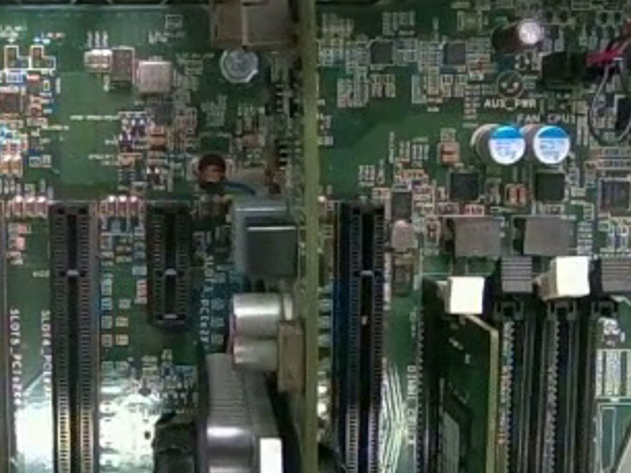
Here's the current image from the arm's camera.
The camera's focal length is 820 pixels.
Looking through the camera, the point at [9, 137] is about 167 mm away.
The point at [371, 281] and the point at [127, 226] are 53 mm apart.
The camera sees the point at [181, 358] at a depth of 179 mm.
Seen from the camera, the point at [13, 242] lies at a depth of 170 mm.
